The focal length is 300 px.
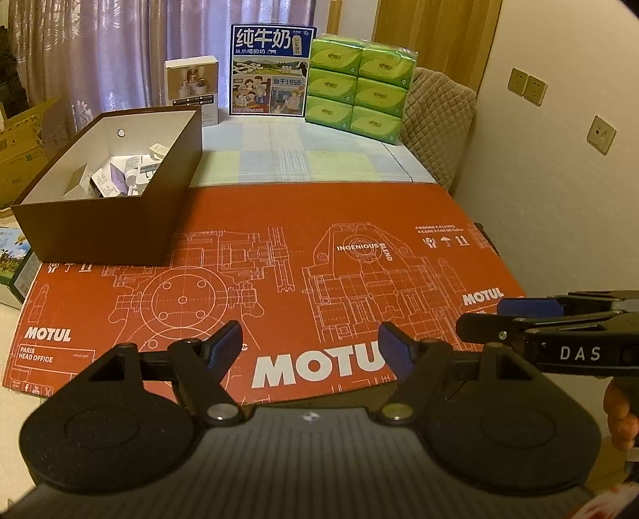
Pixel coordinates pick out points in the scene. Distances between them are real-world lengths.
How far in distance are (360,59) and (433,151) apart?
0.53 m

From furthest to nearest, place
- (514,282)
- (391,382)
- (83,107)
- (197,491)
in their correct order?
1. (83,107)
2. (514,282)
3. (391,382)
4. (197,491)

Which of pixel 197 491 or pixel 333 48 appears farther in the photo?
pixel 333 48

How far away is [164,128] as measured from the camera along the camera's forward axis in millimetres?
548

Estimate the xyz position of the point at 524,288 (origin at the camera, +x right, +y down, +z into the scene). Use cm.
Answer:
(76.3, 12.4, 86.4)

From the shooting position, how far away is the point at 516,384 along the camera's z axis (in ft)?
0.19

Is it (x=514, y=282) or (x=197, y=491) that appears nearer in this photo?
(x=197, y=491)

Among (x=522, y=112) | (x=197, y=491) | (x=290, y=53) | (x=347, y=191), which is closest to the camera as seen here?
(x=197, y=491)

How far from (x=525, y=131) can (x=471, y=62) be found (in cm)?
33.8

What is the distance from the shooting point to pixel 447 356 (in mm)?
84

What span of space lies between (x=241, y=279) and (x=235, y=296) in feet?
0.09

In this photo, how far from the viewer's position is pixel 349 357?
319 mm

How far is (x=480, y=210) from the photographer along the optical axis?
1.05 m

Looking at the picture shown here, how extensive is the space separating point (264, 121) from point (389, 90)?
34.8 cm

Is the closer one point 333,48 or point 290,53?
point 333,48

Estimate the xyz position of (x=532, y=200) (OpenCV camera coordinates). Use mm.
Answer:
(754, -183, 799)

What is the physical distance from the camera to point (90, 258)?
0.35m

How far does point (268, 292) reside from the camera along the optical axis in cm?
37.3

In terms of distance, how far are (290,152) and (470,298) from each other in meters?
0.48

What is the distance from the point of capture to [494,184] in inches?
37.76

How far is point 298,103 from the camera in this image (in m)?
0.78

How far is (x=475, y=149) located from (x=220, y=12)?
1429 millimetres

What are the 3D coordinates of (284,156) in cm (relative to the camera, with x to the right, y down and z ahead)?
(-5.9, -21.7, 63.6)
